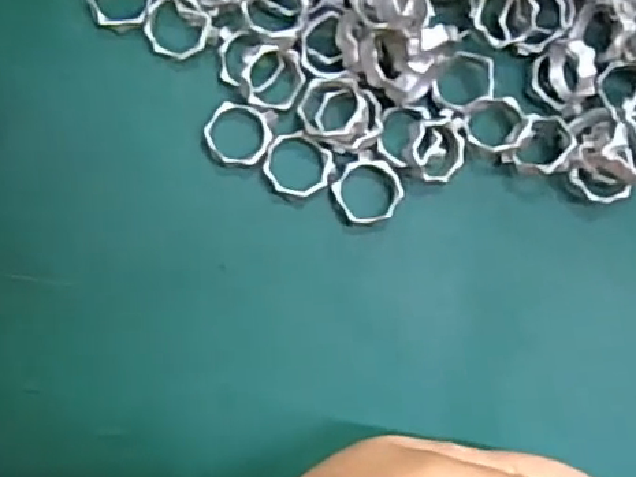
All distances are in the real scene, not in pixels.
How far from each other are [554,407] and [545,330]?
2.5cm

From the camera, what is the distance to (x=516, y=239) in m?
0.26

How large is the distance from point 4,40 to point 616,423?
0.23 metres

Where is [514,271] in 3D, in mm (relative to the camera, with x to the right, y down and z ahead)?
(64, 10, 259)

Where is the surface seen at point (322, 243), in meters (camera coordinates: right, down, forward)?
(0.001, 0.002, 0.250)

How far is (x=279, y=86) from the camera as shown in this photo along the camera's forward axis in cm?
25.1

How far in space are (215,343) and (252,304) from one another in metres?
0.02

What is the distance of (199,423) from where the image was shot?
24.5 centimetres

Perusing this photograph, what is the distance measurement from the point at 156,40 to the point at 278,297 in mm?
91

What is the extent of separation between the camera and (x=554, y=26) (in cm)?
25.6

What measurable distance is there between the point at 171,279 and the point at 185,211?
22mm

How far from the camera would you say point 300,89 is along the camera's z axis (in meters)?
0.24

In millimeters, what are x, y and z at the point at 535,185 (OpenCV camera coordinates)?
(72, -18, 262)

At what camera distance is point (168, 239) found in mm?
247

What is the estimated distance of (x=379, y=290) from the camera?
253 millimetres

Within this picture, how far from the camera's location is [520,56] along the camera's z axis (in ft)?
0.85

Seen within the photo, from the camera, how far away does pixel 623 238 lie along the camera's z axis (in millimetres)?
265
